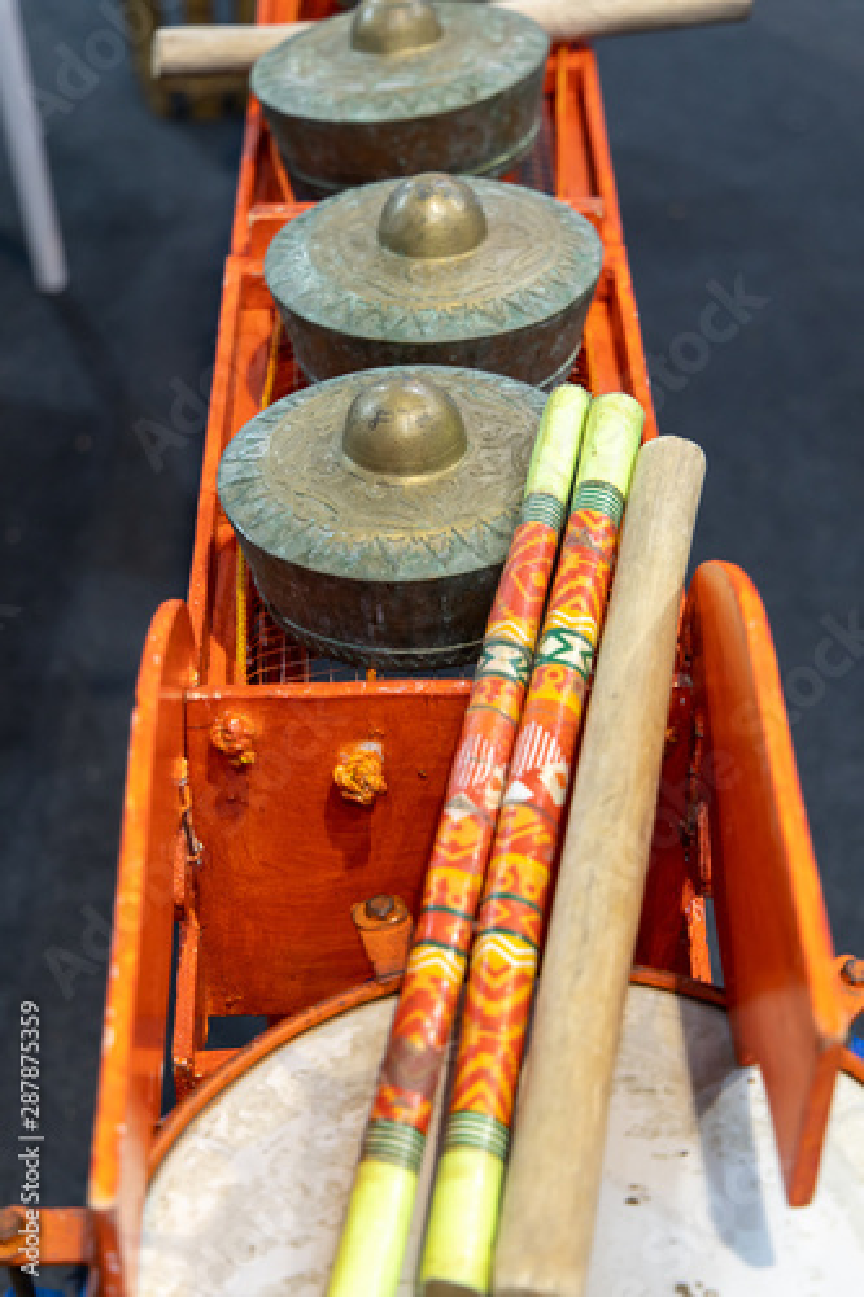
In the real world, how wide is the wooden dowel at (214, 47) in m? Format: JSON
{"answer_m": 0.03}
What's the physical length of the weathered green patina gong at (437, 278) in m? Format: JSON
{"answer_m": 0.19}
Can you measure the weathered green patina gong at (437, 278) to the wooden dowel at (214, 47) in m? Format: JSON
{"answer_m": 0.47}
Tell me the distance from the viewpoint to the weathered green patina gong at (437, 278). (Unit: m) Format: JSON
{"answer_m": 1.21}
